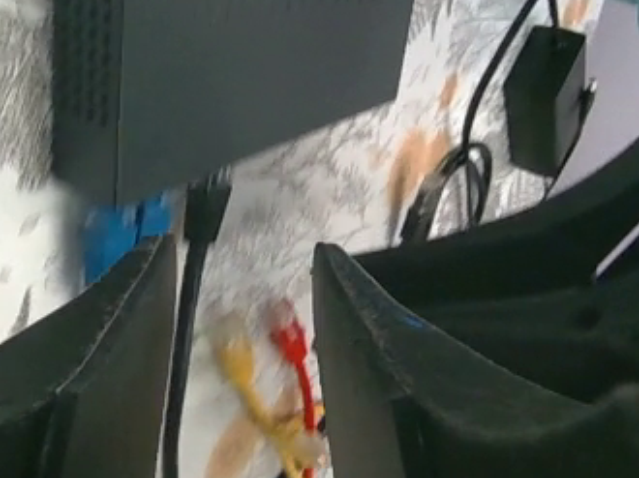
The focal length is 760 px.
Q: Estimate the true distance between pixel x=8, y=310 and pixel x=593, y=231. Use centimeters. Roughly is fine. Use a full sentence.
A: Measured in 3D, the distance from pixel x=8, y=310 to pixel x=593, y=231 is 18 cm.
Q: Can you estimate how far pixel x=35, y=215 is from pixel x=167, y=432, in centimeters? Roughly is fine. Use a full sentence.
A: The estimated distance from pixel x=35, y=215 to pixel x=167, y=432 is 13 cm.
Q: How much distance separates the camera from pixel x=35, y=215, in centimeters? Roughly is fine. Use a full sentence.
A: Pixel x=35, y=215 has a depth from the camera of 20 cm.
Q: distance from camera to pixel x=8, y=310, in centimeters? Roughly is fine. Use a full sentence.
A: The distance between the lens and pixel x=8, y=310 is 20 cm.
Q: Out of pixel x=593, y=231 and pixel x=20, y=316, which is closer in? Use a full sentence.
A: Of pixel x=593, y=231 and pixel x=20, y=316, the shallower in depth is pixel x=20, y=316.
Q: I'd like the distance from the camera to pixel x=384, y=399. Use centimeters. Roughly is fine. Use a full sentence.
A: The camera is separated from pixel x=384, y=399 by 8 cm.
